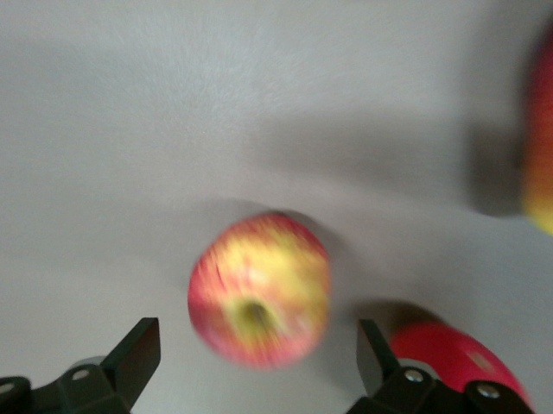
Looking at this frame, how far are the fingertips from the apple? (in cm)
3.5cm

